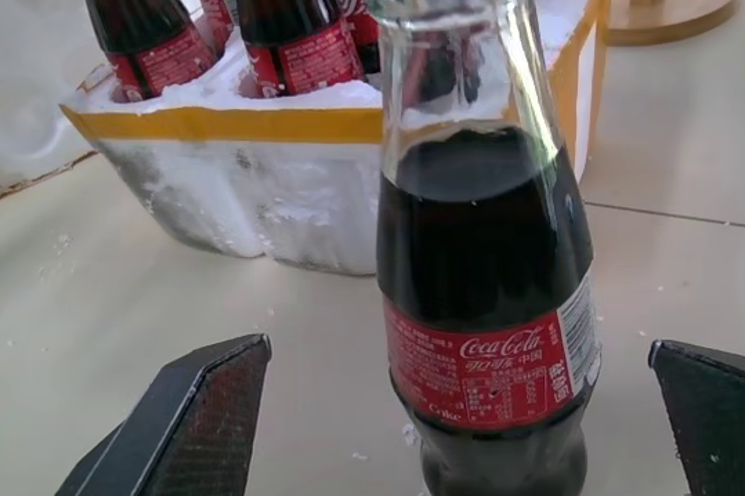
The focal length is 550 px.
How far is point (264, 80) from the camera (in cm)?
23.9
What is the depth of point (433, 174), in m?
0.11
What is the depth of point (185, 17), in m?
0.28
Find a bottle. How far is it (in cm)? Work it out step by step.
Location: (488, 312)
Endpoints: (378, 271), (593, 256)
Apparent span = sqrt((593 - 378)^2 + (271 - 256)^2) = 216 px
Physical span: about 4.9 cm
Depth = focal length * physical span / apparent span = 550 * 4.9 / 216 = 12.5 cm
